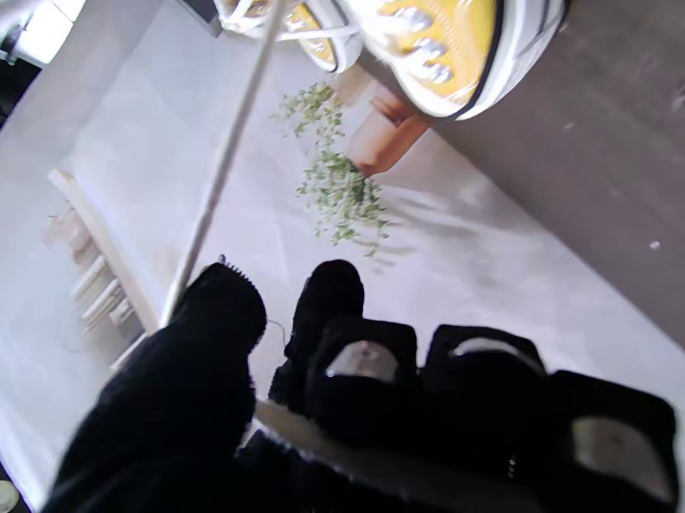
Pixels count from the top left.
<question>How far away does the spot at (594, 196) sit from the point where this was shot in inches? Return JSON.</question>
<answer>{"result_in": 10.0}</answer>
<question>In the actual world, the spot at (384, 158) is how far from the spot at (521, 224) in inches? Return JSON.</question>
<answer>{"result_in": 7.8}</answer>
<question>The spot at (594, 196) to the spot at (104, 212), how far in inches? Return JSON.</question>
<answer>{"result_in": 29.8}</answer>
